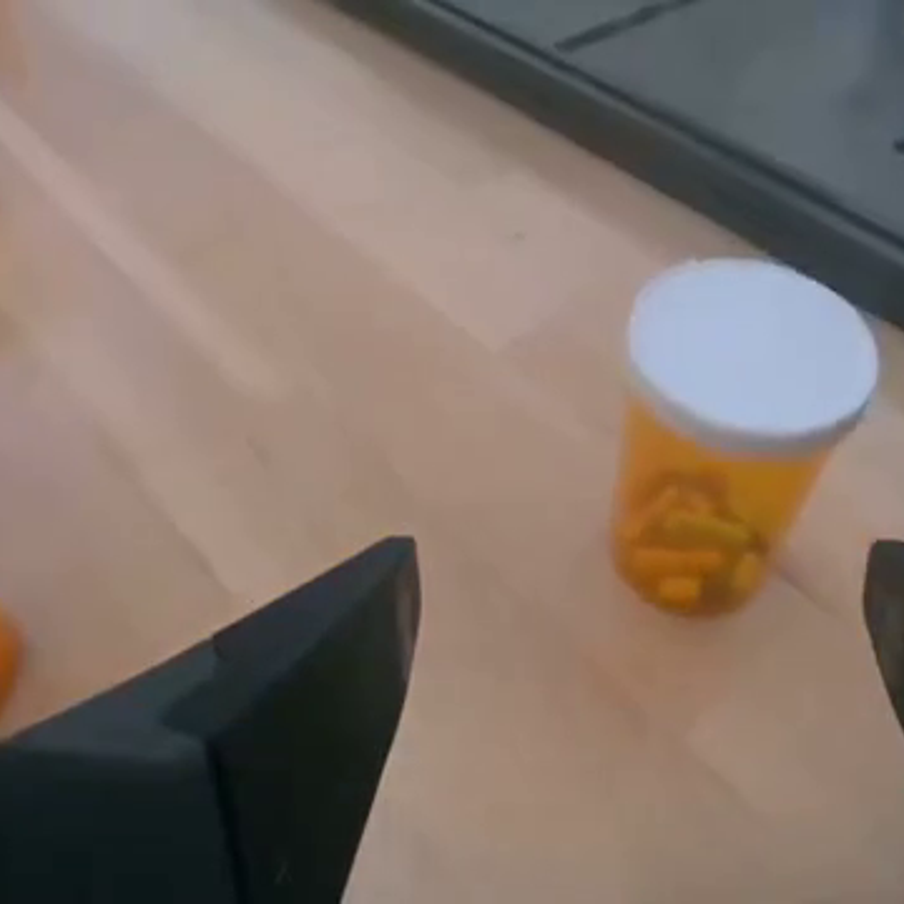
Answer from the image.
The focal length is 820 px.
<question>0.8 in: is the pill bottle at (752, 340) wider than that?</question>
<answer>Yes</answer>
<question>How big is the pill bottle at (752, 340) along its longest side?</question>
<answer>Roughly 3.0 in</answer>
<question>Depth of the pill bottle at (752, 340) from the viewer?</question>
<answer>Roughly 5.6 in</answer>
